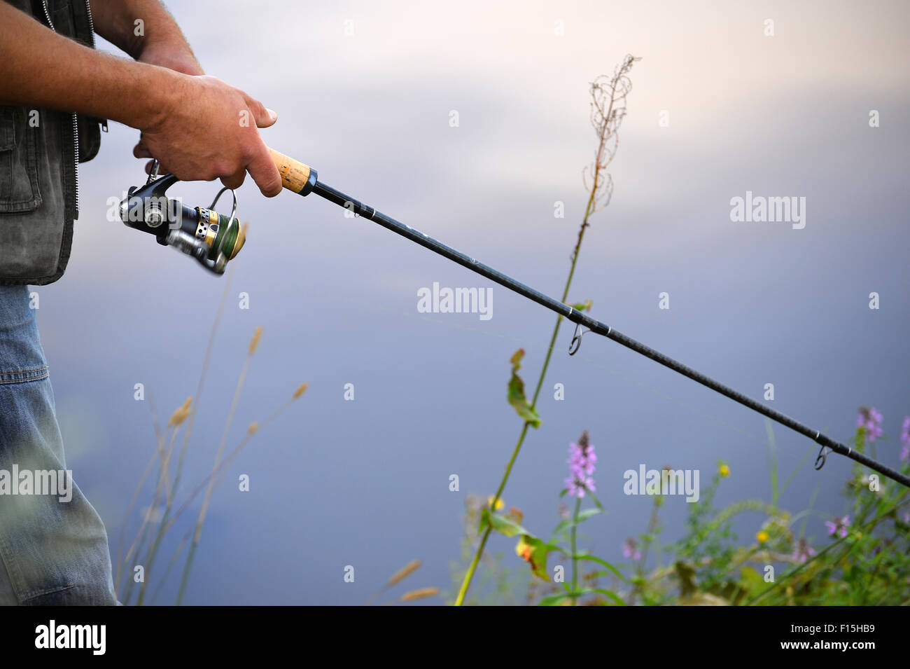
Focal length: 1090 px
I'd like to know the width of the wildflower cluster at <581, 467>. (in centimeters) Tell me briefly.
The wildflower cluster at <581, 467> is roughly 2.6 centimeters across.
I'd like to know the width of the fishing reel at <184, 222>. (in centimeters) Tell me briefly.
The fishing reel at <184, 222> is roughly 6.2 centimeters across.
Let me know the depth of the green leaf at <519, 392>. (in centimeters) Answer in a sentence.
The distance from the camera to the green leaf at <519, 392> is 101.8 centimeters.
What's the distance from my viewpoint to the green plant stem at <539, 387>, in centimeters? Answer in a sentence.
The green plant stem at <539, 387> sits 103.2 centimeters from the camera.
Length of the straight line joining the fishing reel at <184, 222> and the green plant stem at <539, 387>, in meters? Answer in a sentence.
The distance of the fishing reel at <184, 222> from the green plant stem at <539, 387> is about 0.360 meters.
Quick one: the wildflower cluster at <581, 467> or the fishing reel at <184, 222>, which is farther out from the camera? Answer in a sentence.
Between the wildflower cluster at <581, 467> and the fishing reel at <184, 222>, the one that lies farther from the camera is the wildflower cluster.
